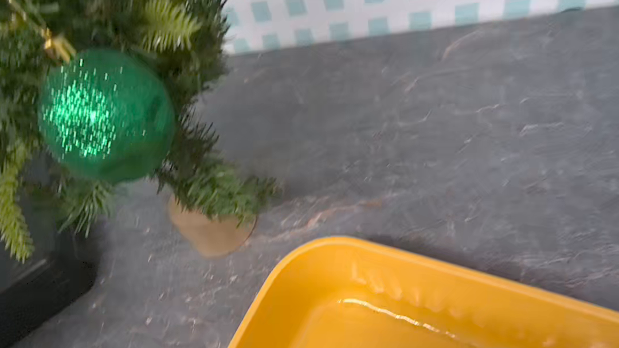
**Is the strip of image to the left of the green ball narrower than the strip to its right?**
yes

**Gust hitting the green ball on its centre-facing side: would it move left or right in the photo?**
left

